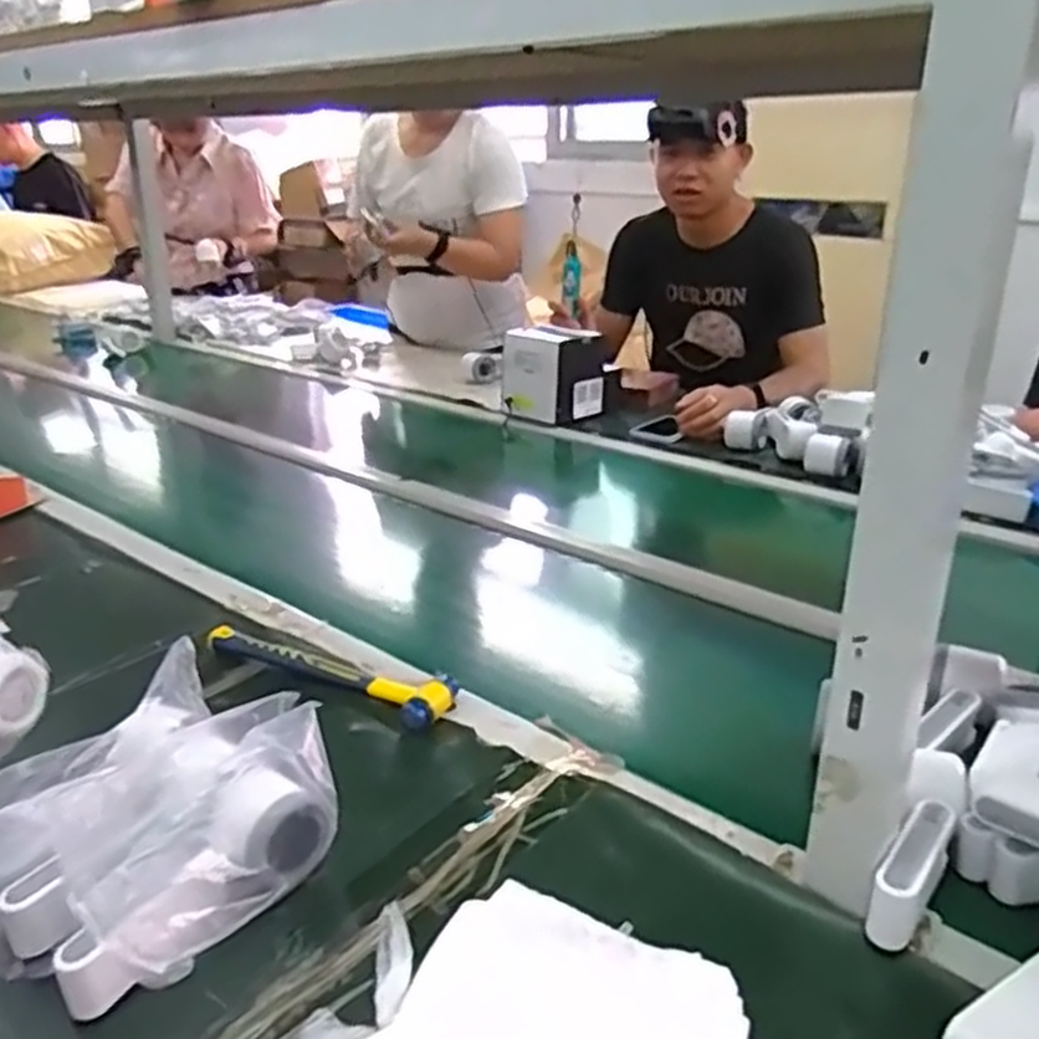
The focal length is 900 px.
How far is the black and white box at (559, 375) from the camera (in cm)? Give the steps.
Edge pixels: (501, 375), (604, 375)
Actual size ≈ 17.7 cm
Size in the image = 604 − 501 = 103 px
Distance from the camera = focal length × actual size ÷ size in the image = 900 × 17.7 ÷ 103 = 154.7 cm
